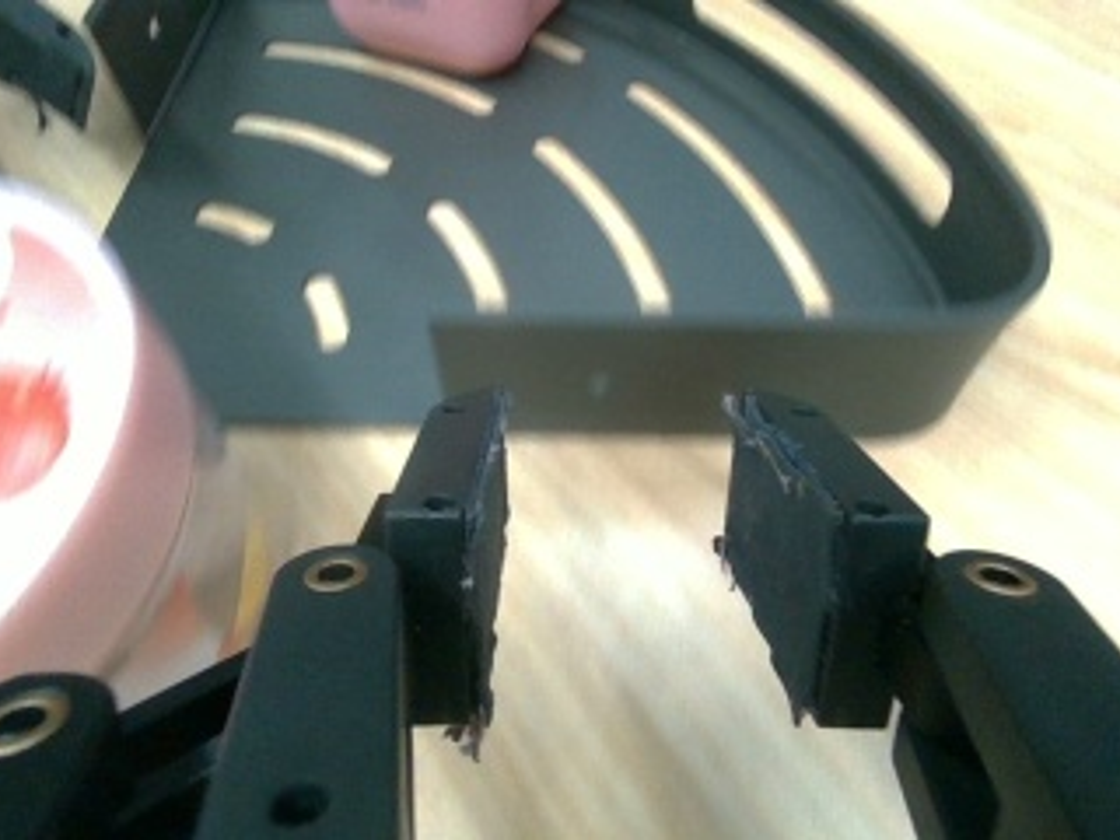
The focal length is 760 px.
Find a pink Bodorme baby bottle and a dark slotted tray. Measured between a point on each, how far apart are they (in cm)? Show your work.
Pink Bodorme baby bottle: pixel (467, 36), depth ≈ 22.3 cm
Dark slotted tray: pixel (544, 152), depth ≈ 22.3 cm
Offset in the image plane ≈ 4.1 cm
Depth offset = 22.3 - 22.3 = 0.0 cm
Total distance = √(offset in the image plane² + depth offset²) = √(4.1² + 0.0²) = 4.1 cm
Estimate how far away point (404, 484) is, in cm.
7.9
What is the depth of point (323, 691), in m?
0.056
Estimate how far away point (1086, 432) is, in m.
0.171
